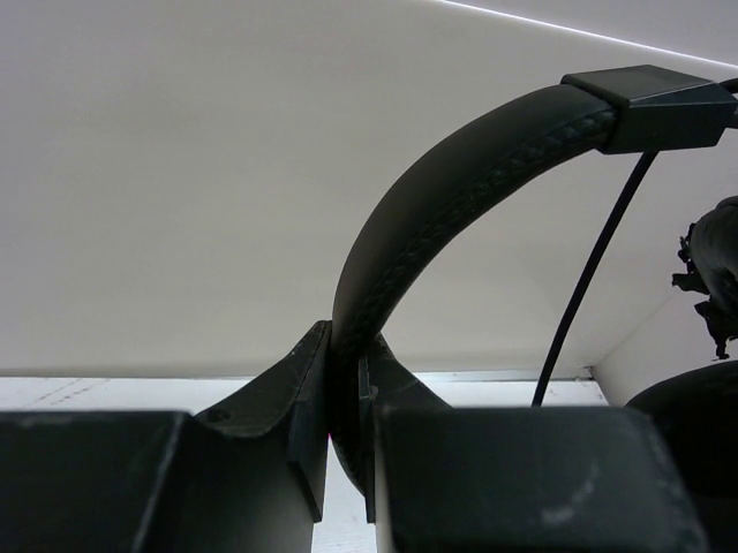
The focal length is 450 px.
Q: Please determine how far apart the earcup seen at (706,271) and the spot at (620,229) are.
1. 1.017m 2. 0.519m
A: 2
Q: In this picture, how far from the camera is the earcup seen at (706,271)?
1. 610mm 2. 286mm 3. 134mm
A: 3
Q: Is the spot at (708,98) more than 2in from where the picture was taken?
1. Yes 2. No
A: 1
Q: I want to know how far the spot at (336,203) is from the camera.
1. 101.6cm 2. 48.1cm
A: 2
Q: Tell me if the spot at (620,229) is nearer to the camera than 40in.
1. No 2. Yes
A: 2
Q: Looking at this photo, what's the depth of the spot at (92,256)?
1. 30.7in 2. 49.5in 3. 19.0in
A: 3
